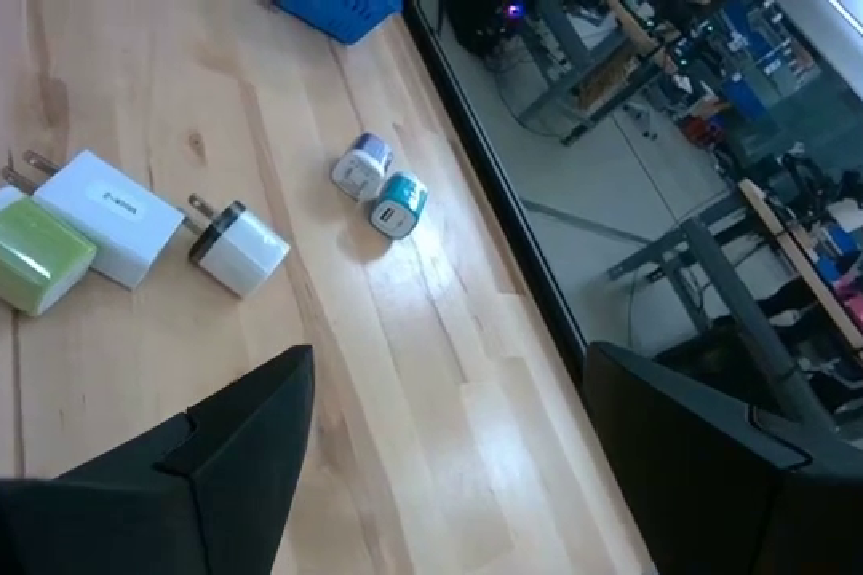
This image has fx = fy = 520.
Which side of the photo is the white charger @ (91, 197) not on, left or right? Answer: right
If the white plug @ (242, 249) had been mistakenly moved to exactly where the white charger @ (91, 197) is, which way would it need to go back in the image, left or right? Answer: right
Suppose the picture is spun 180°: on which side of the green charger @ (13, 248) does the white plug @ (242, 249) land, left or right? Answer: left
